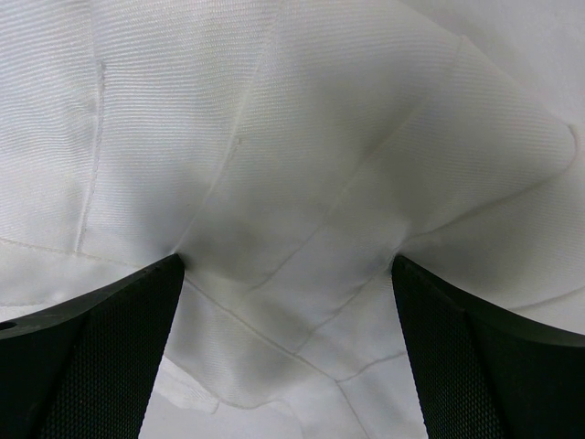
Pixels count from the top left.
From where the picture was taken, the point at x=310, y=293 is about 6 inches away.
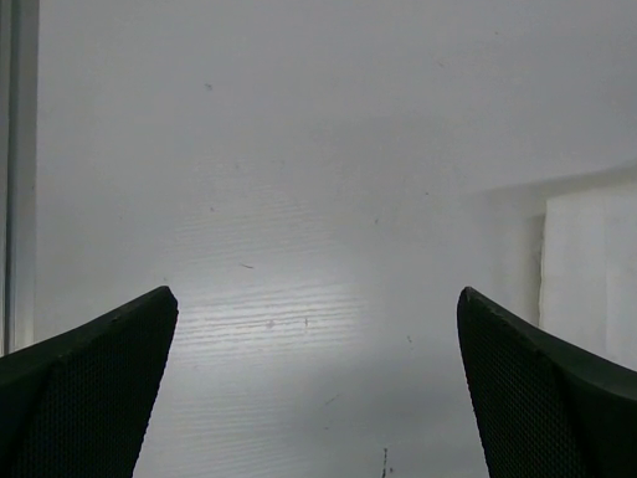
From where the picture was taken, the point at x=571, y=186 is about 16 inches away.
